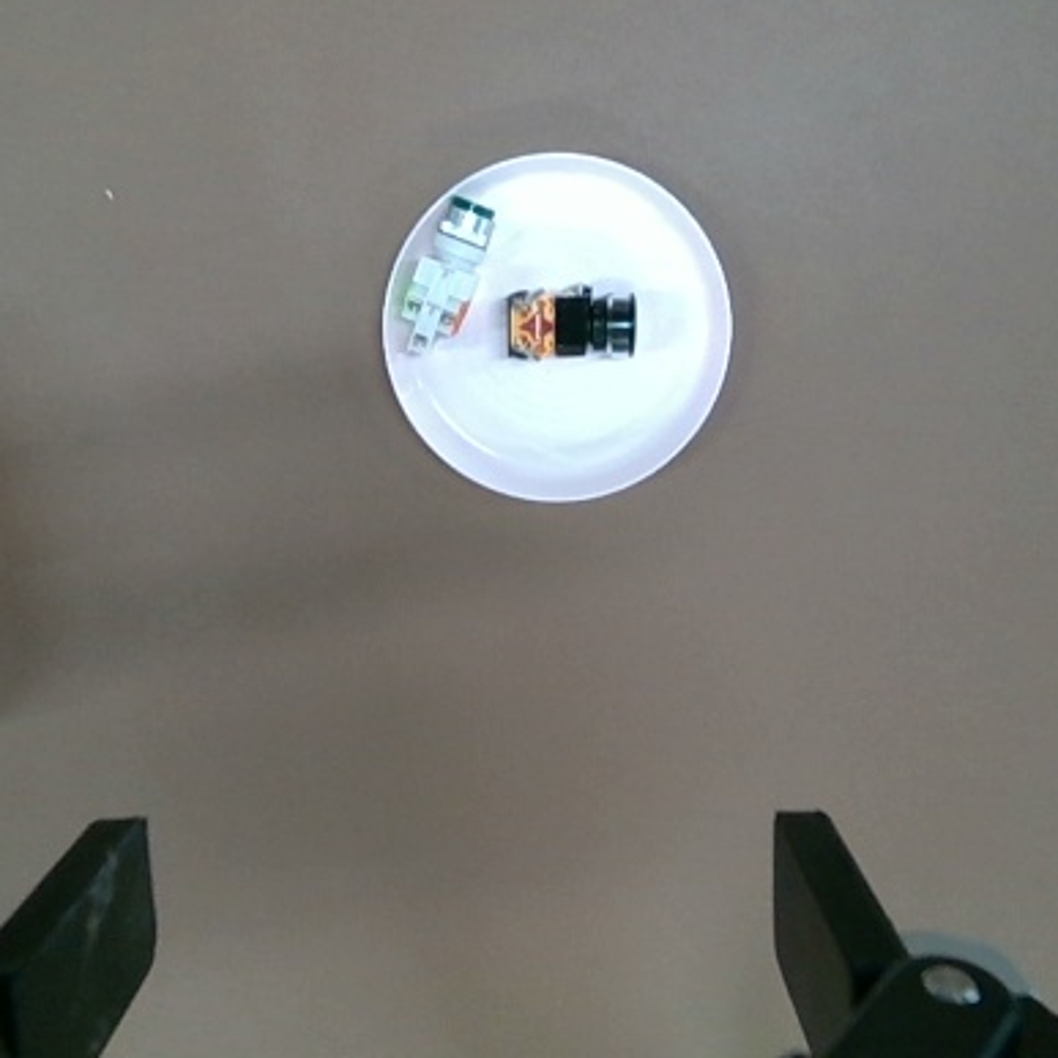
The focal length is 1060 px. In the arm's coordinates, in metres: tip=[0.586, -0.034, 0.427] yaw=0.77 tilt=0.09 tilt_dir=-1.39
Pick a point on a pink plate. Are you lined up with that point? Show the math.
Pink plate: pixel (561, 427)
Where the gripper would land: (542, 411)
Error right in the picture: about 0.010 m
Error up in the picture: about -0.010 m
Picture right, in the arm's axes = (cos(yaw), sin(yaw)) = (cos(0.77), sin(0.77)) = (0.718, 0.696)
Picture up, in the arm's axes = (-sin(yaw), cos(yaw)) = (-0.696, 0.718)
Move = error right * picture right + error up * picture up = 0.010 * (0.718, 0.696) + (-0.010) * (-0.696, 0.718) = (0.014, 0.000) m
Target = tip + move = (0.586, -0.034) + (0.014, 0.000) = (0.600, -0.034) m
Distance to move = sqrt(0.014^2 + 0.000^2) = 0.014 m
Lined up (within 0.02 m)? 0.014 < 0.02, so yes
